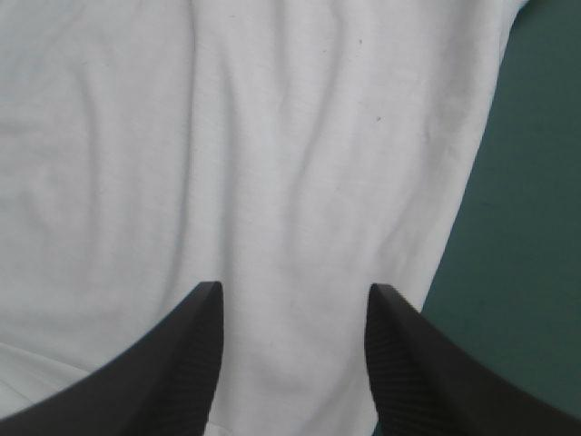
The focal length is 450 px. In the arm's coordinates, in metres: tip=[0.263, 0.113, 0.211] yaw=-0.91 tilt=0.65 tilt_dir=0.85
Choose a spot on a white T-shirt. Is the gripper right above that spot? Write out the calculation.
White T-shirt: at (277, 150)
Going straight down, the gripper lands at: (321, 319)
Gap right in the picture ≈ -0.026 m
Gap up in the picture ≈ 0.096 m
Picture right, in the arm's axes = (cos(yaw), sin(yaw)) = (cos(-0.91), sin(-0.91)) = (0.614, -0.790)
Picture up, in the arm's axes = (-sin(yaw), cos(yaw)) = (0.790, 0.614)
Move = gap right × picture right + gap up × picture up = -0.026 × (0.614, -0.790) + 0.096 × (0.790, 0.614) = (0.060, 0.079) m
Target = tip + move = (0.263, 0.113) + (0.060, 0.079) = (0.323, 0.192) m
Distance to move = √(0.060² + 0.079²) = 0.099 m
Lined up (within 0.02 m)? 0.099 ≥ 0.02, so no
